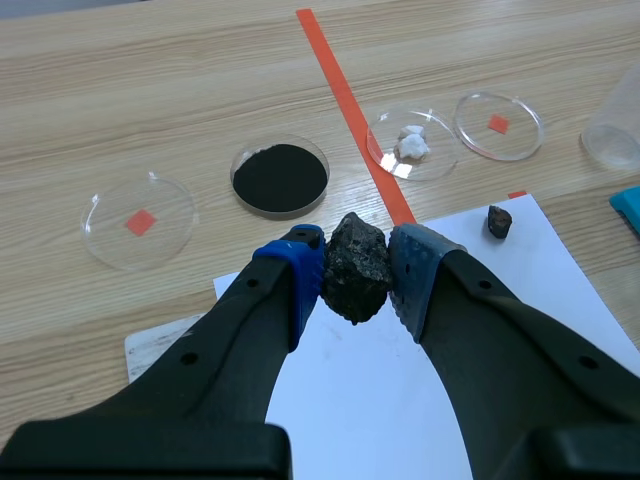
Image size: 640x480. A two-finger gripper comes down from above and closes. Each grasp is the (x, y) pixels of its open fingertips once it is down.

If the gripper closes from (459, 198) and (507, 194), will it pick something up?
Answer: No

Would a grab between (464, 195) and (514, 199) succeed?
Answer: No

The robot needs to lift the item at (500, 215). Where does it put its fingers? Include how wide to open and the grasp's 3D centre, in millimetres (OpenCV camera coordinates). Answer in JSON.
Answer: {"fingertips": [[472, 225], [515, 224]], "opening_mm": 39, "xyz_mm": [149, -20, 341]}

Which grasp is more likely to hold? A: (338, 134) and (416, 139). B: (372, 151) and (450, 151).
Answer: B

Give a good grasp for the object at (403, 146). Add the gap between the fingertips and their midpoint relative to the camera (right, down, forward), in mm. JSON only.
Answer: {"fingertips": [[405, 180], [418, 115]], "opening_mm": 86, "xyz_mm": [86, -97, 379]}

